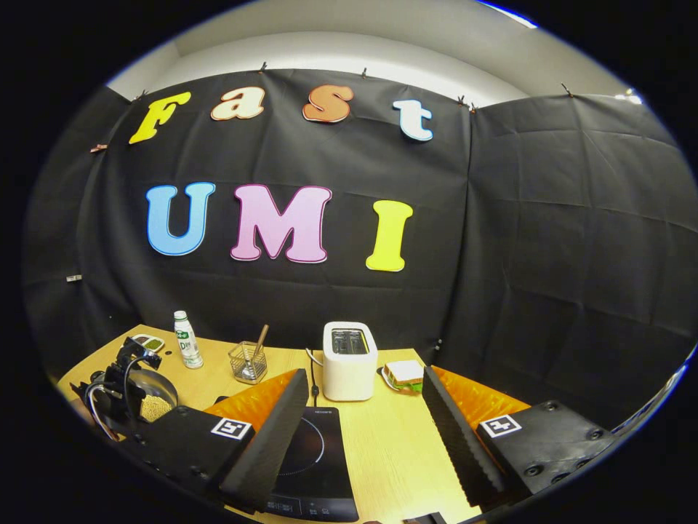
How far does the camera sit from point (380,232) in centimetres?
95.7 centimeters.
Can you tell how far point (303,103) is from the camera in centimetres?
84.6 centimeters.
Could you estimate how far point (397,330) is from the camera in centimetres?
100.3 centimeters.
